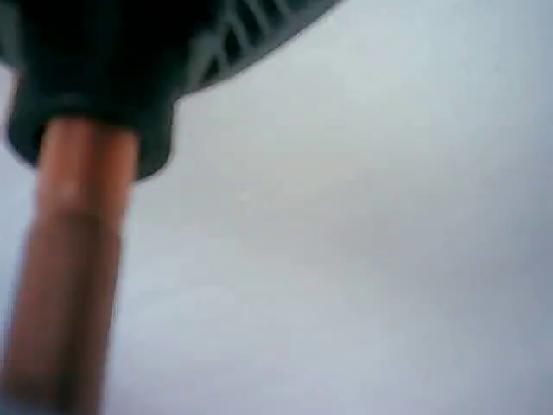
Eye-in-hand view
The point at 511,187 appears at a camera distance of 9in.
The depth of the point at 448,277 is 9in.
The camera is separated from the point at 429,219 by 9in.
Seen from the camera, the point at 422,394 lies at a depth of 8in.
distance from the point at 448,277 to the point at 422,394 is roughly 3in
From the point at 511,187 to the point at 458,245 it is 2in.
By my estimate, the point at 490,233 is 9in from the camera.
